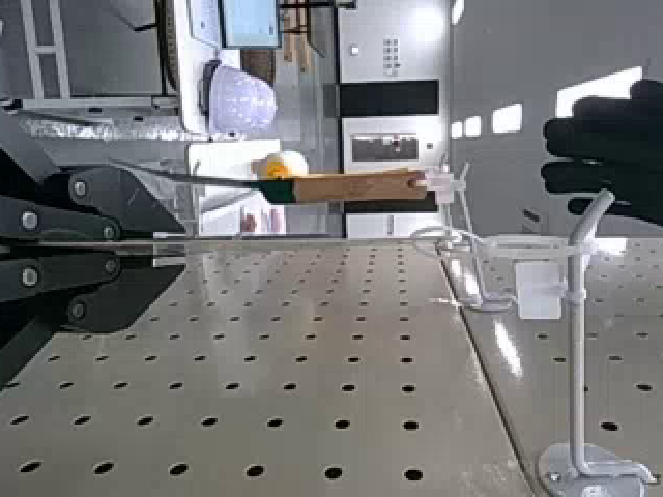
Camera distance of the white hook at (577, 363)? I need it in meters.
Looks like 0.135 m.
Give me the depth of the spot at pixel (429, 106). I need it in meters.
Estimated at 6.313 m.
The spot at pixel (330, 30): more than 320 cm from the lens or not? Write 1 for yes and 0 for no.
1
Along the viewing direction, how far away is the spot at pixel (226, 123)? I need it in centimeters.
It's 168.2 cm away.
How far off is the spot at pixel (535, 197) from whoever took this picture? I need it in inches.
Its depth is about 157.1 in.
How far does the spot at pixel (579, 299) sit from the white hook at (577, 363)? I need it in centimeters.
Just about 2.2 cm.
